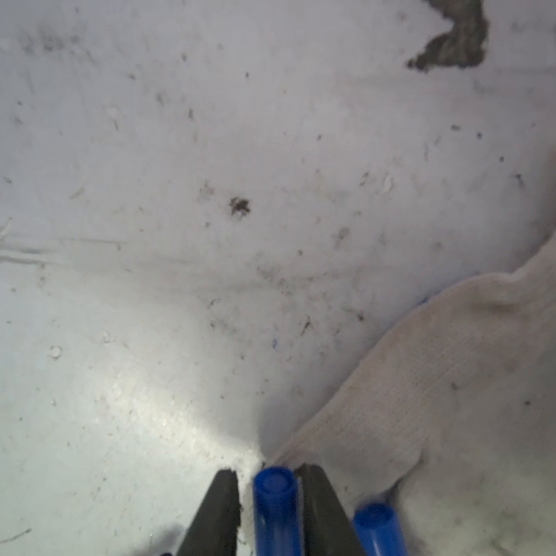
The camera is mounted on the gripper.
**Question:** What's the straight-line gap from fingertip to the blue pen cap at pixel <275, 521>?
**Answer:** Around 0.009 m, I'd say.

